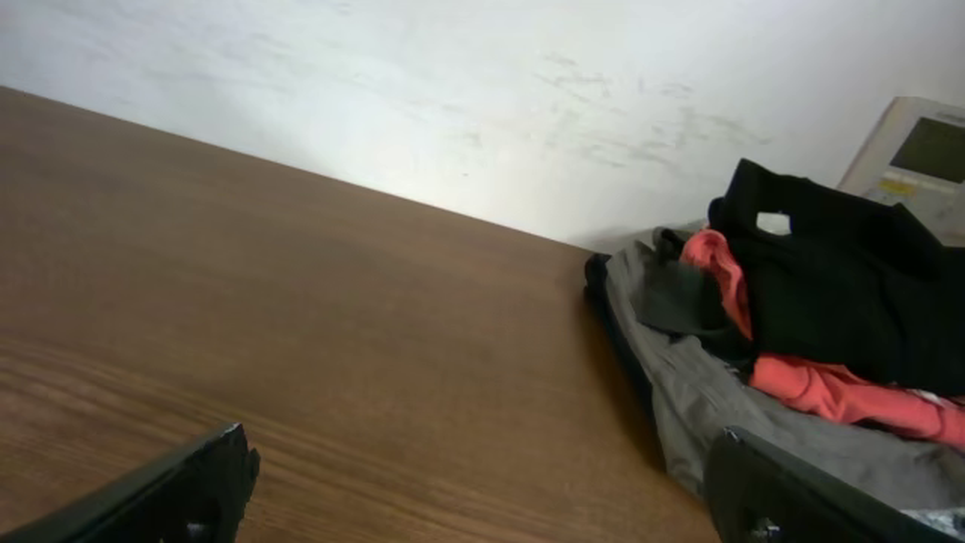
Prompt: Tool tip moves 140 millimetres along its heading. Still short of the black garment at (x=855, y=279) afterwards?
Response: yes

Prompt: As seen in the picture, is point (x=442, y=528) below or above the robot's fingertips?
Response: below

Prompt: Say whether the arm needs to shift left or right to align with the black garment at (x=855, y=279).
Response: right

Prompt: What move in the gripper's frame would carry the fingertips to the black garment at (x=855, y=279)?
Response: 255 millimetres right / 71 millimetres down / 226 millimetres forward

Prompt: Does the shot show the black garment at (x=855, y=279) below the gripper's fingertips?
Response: no

